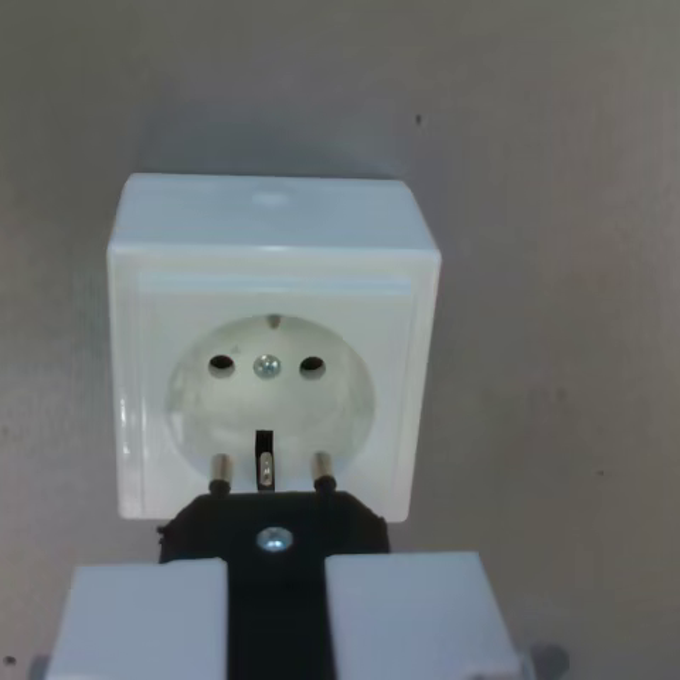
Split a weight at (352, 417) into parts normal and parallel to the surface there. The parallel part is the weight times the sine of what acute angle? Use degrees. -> 71
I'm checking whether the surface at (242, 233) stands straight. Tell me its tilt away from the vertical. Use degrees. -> 0
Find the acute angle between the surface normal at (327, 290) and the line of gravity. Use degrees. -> 16
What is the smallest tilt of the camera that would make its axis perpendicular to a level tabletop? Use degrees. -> 27
